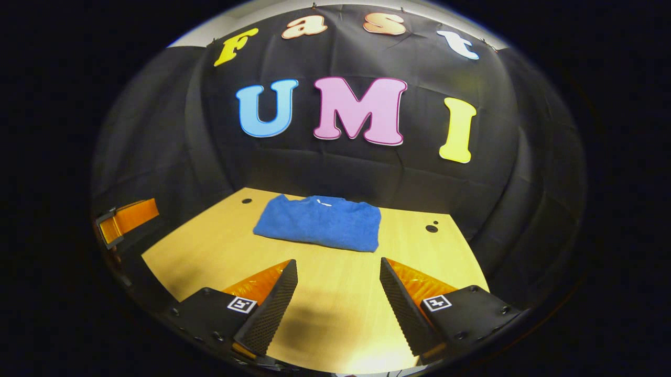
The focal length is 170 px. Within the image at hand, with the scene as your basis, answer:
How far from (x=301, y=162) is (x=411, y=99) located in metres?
0.56

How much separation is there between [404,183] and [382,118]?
313mm

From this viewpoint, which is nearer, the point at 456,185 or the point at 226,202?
the point at 456,185

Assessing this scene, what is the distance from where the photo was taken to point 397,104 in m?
0.51

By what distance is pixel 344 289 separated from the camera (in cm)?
33.8

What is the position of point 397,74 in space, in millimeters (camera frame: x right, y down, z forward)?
(229, -516, 456)

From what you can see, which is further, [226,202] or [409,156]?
[226,202]

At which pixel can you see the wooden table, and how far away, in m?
(335,293), 0.325 m

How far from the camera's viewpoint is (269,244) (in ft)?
1.57

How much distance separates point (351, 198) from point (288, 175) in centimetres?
32.9

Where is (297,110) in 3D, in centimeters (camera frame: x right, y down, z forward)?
(-16.6, -39.1, 60.9)

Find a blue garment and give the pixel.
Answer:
[321, 223]

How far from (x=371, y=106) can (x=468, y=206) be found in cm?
68.3

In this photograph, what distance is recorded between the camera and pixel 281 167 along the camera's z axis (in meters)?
0.77

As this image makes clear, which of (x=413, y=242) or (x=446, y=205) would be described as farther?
(x=446, y=205)

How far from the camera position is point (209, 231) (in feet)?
1.62

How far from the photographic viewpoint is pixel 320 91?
54.9 centimetres

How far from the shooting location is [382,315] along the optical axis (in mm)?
255

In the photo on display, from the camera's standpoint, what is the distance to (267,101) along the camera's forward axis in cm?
59.9
